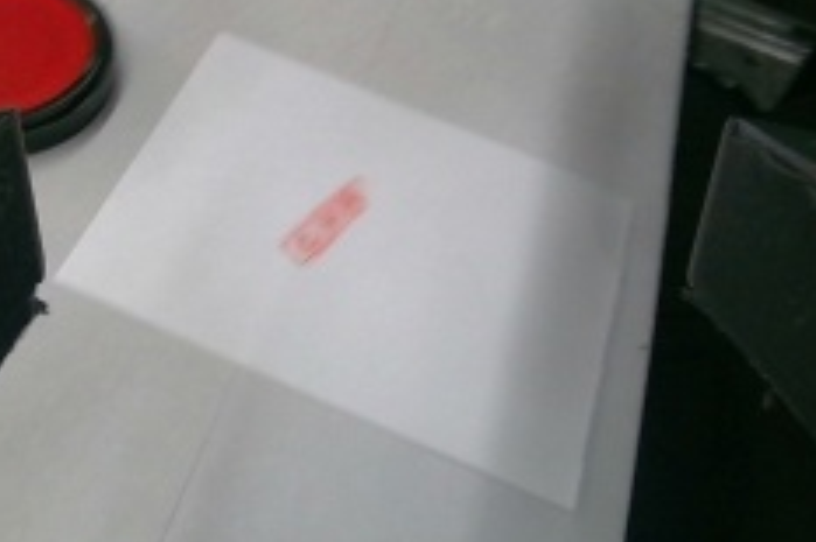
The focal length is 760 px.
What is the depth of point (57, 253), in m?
0.210
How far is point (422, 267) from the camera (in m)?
0.225
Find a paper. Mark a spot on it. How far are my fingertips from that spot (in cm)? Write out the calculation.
Where the fingertips would meet: at (348, 187), depth ≈ 10.8 cm
Paper: at (369, 253), depth ≈ 22.5 cm
Ahead = object depth - fingertip depth = 22.5 - 10.8 = 11.7 cm
Right of the fingertips ≈ 1.1 cm
Down from the fingertips ≈ 1.4 cm
Straight-line distance = √(ahead² + right² + down²) = √(11.7² + 1.1² + 1.4²) = 11.8 cm
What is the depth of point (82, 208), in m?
0.218
